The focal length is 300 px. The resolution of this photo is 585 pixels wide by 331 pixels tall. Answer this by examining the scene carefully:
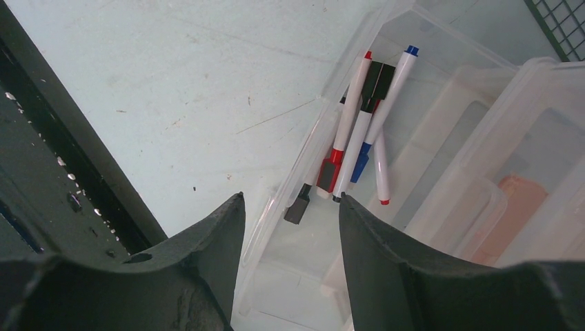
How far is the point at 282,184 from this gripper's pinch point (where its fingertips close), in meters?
0.10

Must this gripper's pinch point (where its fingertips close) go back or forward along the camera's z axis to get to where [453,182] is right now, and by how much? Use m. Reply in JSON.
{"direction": "forward", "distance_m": 0.030}

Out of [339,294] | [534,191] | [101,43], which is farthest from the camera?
[339,294]

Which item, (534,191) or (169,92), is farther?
(169,92)

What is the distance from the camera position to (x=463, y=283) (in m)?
0.04

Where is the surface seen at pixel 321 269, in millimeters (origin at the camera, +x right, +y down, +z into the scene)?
(25, 96, 274)

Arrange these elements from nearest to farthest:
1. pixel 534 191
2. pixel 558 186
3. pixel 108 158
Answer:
pixel 558 186
pixel 534 191
pixel 108 158

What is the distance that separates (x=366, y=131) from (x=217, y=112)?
113mm

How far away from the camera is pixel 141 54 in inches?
8.29

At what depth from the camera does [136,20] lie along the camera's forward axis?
20.4 centimetres

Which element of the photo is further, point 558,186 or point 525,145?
point 525,145

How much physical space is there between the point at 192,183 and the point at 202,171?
0.01m

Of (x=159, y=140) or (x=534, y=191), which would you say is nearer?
(x=534, y=191)

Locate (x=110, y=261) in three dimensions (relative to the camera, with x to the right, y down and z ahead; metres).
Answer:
(-0.156, 0.081, 0.249)

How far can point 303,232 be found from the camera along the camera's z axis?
0.26 m

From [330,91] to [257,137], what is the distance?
0.07 meters

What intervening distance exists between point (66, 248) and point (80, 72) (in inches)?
5.59

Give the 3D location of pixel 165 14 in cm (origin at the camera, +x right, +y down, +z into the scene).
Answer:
(-9.0, -10.5, 20.5)

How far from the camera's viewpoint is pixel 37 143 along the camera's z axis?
217 mm

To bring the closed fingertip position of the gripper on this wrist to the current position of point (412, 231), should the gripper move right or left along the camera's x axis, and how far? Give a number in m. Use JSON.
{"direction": "right", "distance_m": 0.077}

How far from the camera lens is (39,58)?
207 millimetres

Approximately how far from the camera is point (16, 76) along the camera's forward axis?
208 mm

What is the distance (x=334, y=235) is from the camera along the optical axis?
265 mm

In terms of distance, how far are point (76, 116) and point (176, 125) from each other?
0.238ft

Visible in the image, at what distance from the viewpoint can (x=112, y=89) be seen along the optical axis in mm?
215

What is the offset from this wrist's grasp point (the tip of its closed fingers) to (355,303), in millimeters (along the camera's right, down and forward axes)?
(24, 35, -39)

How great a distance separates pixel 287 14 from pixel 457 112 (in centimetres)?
15.7
